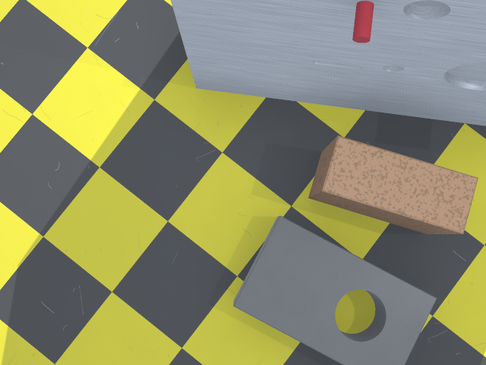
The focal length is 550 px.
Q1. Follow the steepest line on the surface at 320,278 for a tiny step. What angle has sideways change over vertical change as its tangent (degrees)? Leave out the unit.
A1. 90

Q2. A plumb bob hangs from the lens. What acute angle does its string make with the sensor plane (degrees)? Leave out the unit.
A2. 85

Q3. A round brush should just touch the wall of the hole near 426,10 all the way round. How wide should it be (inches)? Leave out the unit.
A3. 0.6

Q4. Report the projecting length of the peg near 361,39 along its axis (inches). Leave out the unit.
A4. 0.5

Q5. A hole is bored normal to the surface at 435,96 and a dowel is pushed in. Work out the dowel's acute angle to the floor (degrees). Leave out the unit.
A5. 0

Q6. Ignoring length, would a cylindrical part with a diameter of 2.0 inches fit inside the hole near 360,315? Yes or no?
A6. no

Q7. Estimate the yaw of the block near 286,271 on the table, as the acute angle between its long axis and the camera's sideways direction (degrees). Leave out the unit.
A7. 28

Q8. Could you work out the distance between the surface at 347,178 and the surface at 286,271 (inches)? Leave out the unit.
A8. 2.3

